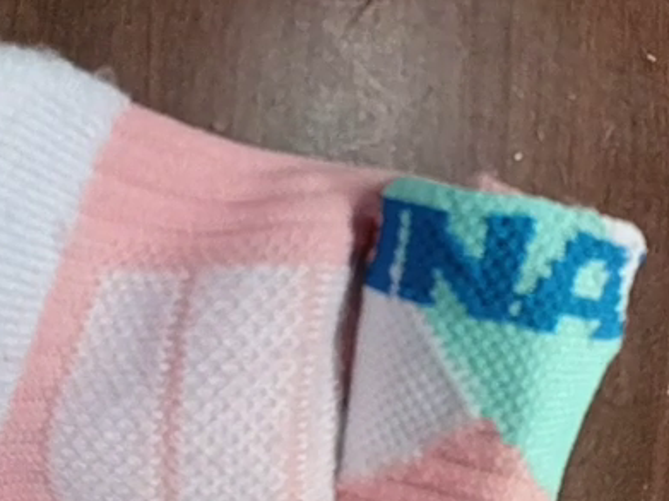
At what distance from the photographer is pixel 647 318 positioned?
119 mm

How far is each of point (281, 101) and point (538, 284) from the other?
0.145ft

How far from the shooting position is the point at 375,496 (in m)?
0.067

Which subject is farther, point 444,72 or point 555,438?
point 444,72

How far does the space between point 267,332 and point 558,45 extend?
0.080 meters

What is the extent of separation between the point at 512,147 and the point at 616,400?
66 mm

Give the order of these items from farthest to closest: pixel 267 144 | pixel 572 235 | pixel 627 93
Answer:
1. pixel 627 93
2. pixel 267 144
3. pixel 572 235

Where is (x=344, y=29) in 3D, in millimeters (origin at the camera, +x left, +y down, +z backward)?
(-1, -33, -83)

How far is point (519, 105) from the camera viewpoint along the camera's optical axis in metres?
0.098

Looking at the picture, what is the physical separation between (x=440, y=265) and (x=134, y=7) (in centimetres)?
5.3

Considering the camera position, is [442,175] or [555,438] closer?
[555,438]

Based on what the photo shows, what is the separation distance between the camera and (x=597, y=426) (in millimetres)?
116

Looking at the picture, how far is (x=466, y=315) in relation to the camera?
62mm

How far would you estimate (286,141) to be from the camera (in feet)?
0.268

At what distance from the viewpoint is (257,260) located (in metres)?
0.064

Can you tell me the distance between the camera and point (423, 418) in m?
0.064

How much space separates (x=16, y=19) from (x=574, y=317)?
0.079 m

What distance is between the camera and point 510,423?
6.1cm

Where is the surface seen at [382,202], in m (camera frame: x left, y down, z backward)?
(-0.006, -0.006, -0.069)

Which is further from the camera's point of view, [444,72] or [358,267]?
[444,72]

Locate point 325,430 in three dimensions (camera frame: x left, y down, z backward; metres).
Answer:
(0.001, 0.021, -0.066)

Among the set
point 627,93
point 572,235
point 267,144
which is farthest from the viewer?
point 627,93
